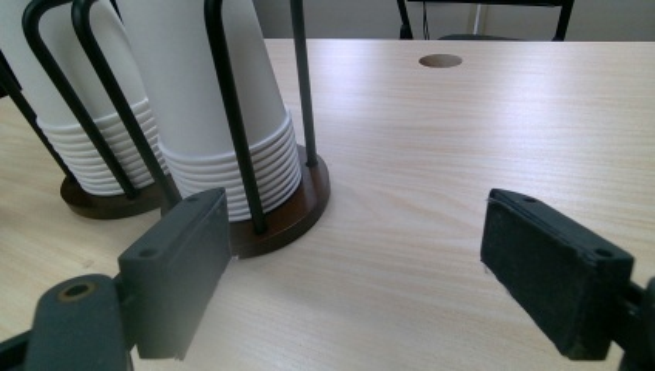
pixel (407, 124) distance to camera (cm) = 28.2
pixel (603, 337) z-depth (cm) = 6.7
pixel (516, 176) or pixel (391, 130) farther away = pixel (391, 130)
